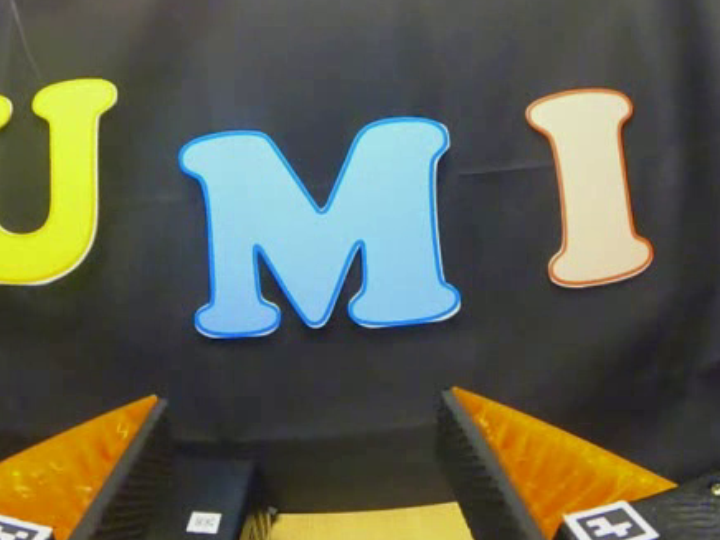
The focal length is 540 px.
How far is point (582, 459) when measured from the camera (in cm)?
11.1

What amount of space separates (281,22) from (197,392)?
0.576m

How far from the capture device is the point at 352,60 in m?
0.620

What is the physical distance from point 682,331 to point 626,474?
0.723 meters

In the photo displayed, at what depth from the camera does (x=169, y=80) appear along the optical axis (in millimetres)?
611

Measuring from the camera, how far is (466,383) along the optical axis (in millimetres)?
690

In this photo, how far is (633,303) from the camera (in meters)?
0.677

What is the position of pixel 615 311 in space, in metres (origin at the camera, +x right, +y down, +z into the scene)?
(0.357, 0.078, 0.679)

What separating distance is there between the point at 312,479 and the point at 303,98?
1.974ft

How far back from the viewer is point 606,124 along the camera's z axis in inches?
25.17

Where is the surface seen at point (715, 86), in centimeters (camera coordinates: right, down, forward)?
(54.5, -27.2, 61.2)

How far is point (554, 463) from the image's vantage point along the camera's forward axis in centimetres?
11.2

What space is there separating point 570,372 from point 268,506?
1.496ft

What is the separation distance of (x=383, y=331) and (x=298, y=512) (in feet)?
1.184

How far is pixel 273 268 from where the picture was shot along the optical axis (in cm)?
65.7

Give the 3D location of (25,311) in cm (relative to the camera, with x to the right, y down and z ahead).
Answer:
(-46.7, 8.6, 64.2)

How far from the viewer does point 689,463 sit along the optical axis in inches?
27.78

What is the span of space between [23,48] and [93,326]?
46.8 centimetres
